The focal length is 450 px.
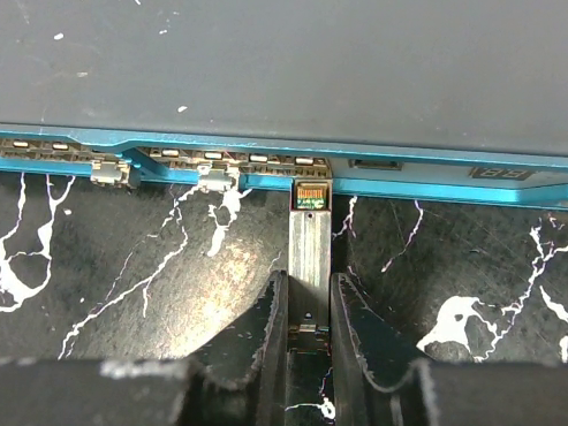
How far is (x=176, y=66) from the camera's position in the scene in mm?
128

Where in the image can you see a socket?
(377, 165)

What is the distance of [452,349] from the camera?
0.465 feet

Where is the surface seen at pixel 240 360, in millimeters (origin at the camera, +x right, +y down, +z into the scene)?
(-7, 26, 78)

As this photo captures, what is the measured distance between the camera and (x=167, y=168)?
0.16m

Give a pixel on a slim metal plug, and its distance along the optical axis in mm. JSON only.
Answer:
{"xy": [310, 242], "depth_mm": 144}

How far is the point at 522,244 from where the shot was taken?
0.14 meters

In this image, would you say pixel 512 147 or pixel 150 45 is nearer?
pixel 512 147

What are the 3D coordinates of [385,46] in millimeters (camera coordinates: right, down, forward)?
(27, -44, 118)

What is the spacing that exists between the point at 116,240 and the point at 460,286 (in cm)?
12.2

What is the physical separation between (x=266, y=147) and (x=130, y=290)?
0.264 ft

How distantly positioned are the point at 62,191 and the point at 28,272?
0.03 meters

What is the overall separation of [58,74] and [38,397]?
123 millimetres

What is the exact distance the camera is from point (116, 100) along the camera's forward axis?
5.11 inches

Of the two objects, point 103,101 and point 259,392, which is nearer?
point 259,392

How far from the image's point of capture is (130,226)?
169 millimetres

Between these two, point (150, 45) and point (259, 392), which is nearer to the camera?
point (259, 392)

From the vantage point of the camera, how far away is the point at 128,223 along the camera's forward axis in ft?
0.56

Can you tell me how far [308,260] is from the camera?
0.470 ft
